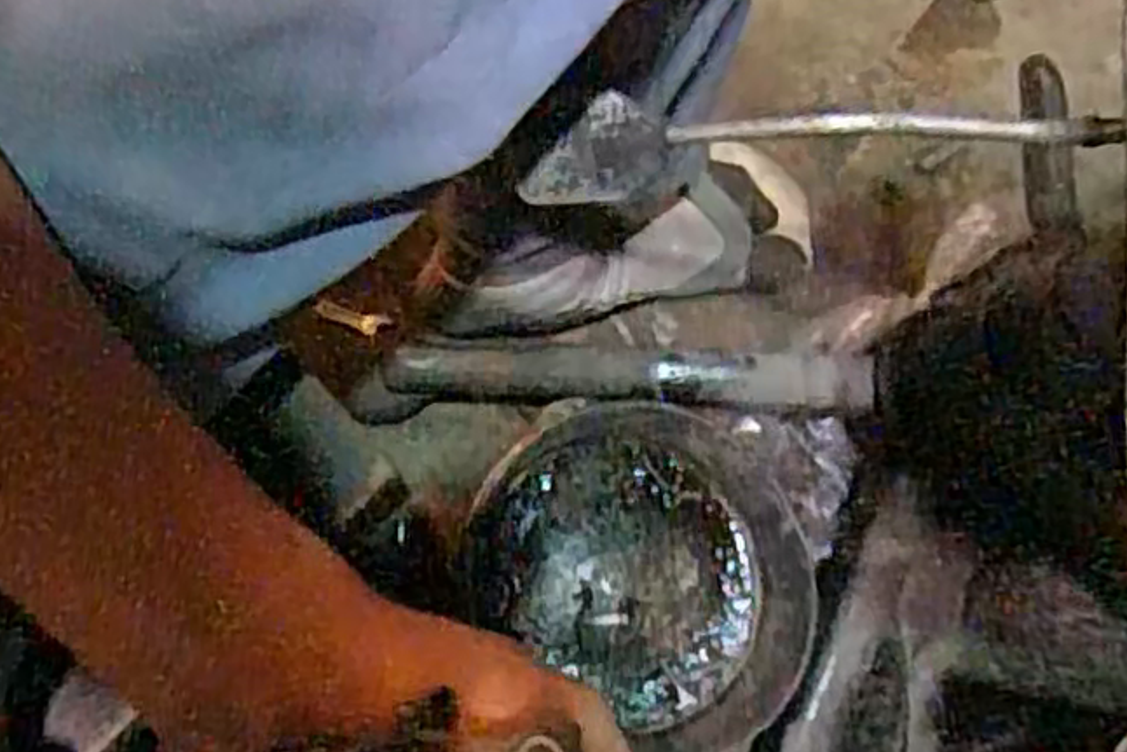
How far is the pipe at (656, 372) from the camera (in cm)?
65.8
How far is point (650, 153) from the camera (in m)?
0.40
